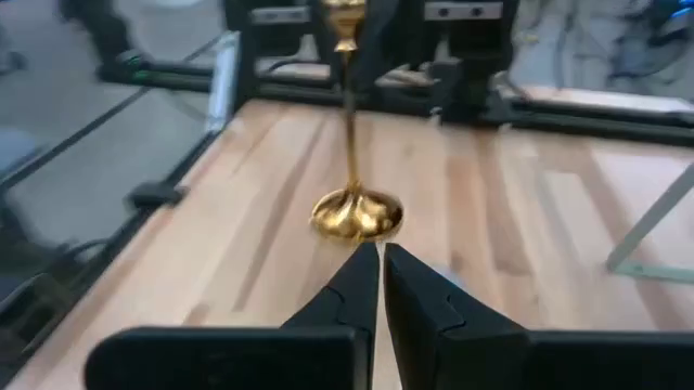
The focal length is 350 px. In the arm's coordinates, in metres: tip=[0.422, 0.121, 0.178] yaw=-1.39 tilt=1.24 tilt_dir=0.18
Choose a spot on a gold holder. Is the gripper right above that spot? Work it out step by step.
Gold holder: pixel (352, 225)
Going straight down, the gripper lands: below the image
Error right in the image: about -0.004 m
Error up in the image: about 0.182 m
Image right, in the arm's axes = (cos(yaw), sin(yaw)) = (cos(-1.39), sin(-1.39)) = (0.180, -0.984)
Image up, in the arm's axes = (-sin(yaw), cos(yaw)) = (0.984, 0.180)
Move = error right * image right + error up * image up = -0.004 * (0.180, -0.984) + 0.182 * (0.984, 0.180) = (0.178, 0.037) m
Goal = tip + move = (0.422, 0.121) + (0.178, 0.037) = (0.600, 0.158) m
Distance to move = sqrt(0.178^2 + 0.037^2) = 0.182 m
Lined up (within 0.02 m)? 0.182 >= 0.02, so no
